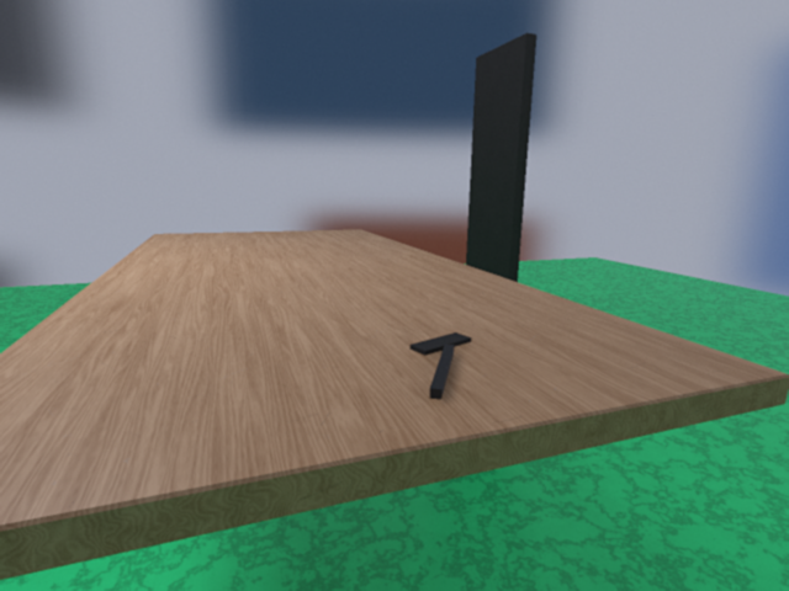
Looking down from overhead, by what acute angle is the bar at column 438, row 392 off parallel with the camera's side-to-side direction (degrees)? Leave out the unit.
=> 78
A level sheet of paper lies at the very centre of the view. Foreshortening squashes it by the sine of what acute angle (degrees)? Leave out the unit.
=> 14
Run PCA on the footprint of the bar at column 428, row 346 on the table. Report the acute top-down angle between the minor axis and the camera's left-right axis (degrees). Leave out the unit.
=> 51
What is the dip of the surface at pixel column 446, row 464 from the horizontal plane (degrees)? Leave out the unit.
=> 90
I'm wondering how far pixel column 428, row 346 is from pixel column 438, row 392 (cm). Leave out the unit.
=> 10
